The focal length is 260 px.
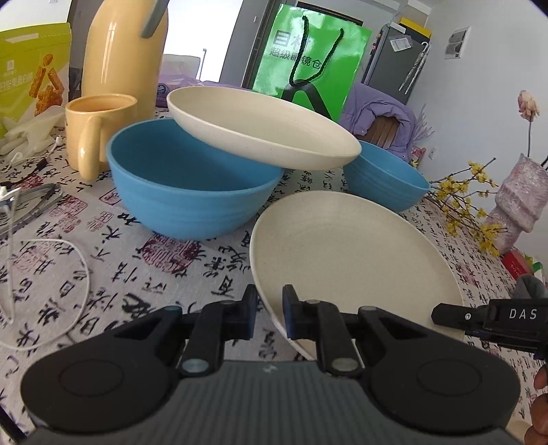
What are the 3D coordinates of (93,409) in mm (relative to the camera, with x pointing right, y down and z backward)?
(-38, 39, -34)

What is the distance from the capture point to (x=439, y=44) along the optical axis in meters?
1.666

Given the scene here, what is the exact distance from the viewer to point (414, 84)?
88.78 inches

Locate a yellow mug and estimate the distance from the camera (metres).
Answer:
(96, 130), 0.194 metres

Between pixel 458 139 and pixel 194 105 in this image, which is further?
pixel 458 139

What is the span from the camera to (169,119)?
230mm

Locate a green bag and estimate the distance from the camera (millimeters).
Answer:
(308, 58), 379 millimeters

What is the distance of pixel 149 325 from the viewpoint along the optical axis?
77mm

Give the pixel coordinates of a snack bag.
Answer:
[30,71]

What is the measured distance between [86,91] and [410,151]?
1182mm

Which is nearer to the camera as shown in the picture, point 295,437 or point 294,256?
point 295,437

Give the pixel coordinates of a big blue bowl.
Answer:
(192, 192)

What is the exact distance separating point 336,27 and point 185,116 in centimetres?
36.2

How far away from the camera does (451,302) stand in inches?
7.02

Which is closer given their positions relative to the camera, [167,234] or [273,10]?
[167,234]

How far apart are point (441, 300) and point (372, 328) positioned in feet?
0.547

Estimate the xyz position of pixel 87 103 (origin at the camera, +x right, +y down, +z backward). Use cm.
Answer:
(-24.2, -16.4, -24.2)

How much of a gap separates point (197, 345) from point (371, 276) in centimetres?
19.0

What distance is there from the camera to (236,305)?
9.9 cm

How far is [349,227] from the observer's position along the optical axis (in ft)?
0.813

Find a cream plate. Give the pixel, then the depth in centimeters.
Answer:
(356, 253), 23.4 centimeters

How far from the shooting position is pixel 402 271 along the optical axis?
22.1 centimetres
